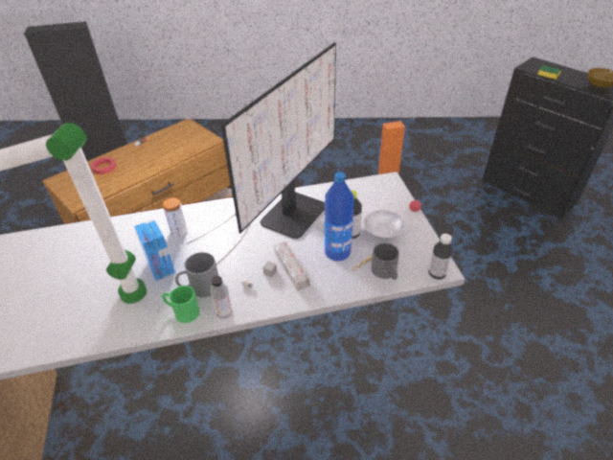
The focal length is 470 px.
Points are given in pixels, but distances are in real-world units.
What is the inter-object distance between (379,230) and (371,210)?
11.4cm

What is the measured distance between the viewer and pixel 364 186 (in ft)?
5.912

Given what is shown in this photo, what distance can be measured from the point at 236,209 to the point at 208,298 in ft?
0.961

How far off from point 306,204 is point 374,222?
25.6 centimetres

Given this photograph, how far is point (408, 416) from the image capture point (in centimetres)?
202.6

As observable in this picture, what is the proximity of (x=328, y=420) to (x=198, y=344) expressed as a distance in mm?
739

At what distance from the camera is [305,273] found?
1429 mm

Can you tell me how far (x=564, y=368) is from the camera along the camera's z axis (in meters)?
2.173

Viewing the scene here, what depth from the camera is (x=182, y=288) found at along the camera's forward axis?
1.350 metres

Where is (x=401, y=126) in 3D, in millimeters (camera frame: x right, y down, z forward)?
(573, -625, 2806)

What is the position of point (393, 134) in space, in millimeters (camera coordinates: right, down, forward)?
(525, -577, 2826)

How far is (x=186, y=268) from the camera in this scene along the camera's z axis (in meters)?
1.363

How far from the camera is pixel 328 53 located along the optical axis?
149.6cm

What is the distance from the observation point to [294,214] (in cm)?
167.6

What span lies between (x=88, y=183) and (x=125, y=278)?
335 millimetres

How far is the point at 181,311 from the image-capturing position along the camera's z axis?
4.313ft

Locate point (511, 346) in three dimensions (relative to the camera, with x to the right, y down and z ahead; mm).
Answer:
(1002, 567, 2267)

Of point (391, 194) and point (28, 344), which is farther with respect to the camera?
point (391, 194)

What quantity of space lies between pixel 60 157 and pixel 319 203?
89.1 centimetres
